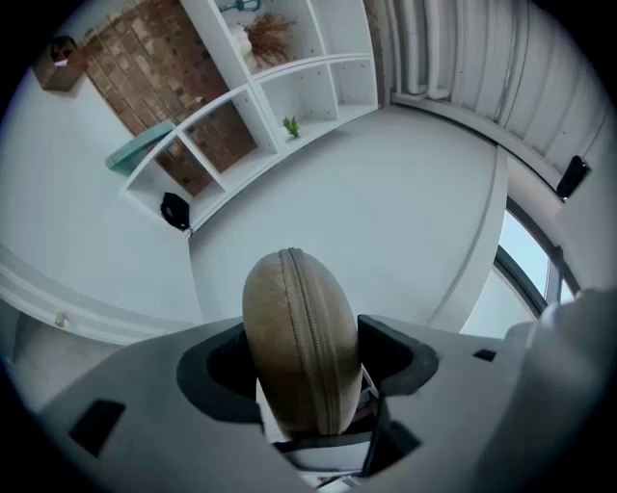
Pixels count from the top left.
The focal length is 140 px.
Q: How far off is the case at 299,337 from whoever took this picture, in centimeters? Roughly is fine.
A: 7 cm
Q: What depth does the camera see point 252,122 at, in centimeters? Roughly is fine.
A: 45 cm
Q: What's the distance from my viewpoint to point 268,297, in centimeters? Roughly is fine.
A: 8 cm
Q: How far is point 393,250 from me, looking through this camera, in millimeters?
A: 449 mm
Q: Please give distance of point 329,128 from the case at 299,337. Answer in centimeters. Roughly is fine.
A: 76 cm
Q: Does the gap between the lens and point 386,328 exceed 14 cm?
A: no
